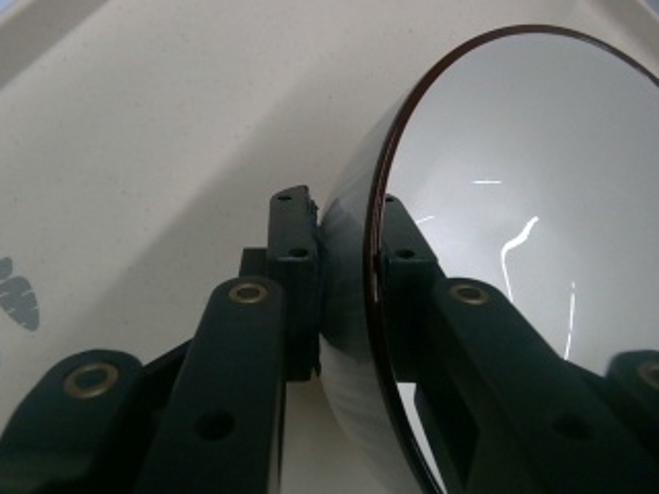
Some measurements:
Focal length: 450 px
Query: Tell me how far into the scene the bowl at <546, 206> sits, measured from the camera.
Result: About 5.9 in
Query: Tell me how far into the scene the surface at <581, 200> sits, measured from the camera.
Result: About 5.8 in
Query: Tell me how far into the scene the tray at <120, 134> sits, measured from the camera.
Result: About 4.9 in
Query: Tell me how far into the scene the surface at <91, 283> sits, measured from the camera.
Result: About 4.5 in
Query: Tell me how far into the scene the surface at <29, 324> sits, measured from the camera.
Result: About 4.2 in
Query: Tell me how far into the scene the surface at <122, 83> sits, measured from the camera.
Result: About 5.1 in
